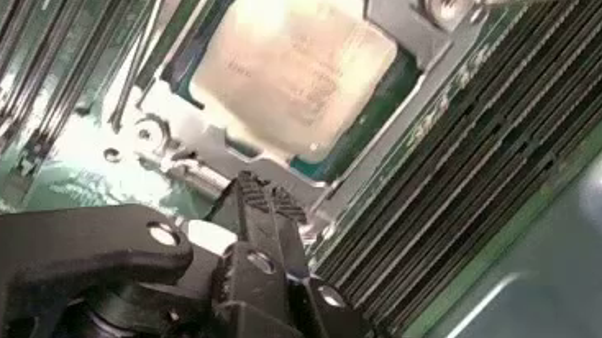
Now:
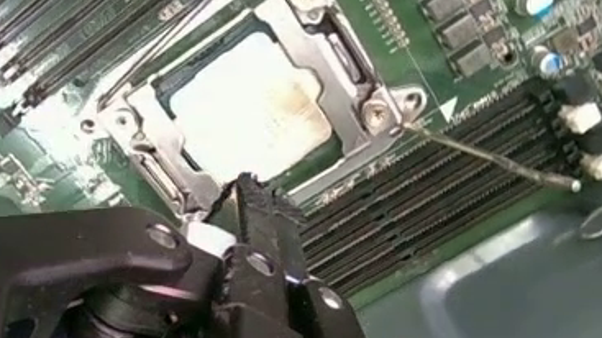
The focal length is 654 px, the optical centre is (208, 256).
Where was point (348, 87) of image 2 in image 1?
out of view
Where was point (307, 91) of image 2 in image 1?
[348, 10]
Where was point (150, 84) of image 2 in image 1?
[160, 79]
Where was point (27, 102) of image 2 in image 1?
[32, 155]
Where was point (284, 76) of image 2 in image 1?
[312, 3]
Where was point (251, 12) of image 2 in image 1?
out of view
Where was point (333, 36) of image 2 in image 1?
out of view
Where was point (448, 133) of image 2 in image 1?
out of view
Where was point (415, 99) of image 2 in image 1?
out of view
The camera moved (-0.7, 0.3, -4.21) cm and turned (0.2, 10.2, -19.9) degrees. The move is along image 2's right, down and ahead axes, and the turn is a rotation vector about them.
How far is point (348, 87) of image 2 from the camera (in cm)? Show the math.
Same point in image 1: out of view, so can't triangulate
Estimated depth ≈ 20.7 cm
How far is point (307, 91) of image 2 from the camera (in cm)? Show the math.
Same point in image 1: (348, 10)
Lens distortion: small
Without the rotation = (348, 10) rotated by (-0.2, -10.2, 19.9) degrees = (304, 61)
Parallax in y = 61 - 91 = -30 px
Pixels from centre = 61 - 256 = -195 px
Depth = (focal length * move down - pixels from centre * move ahead) / parallax = (654 * 0.3 - (-195) * (-4.21)) / (-30) = (196.2 - 820.95) / (-30) = -624.75 / (-30) = 20.8 cm
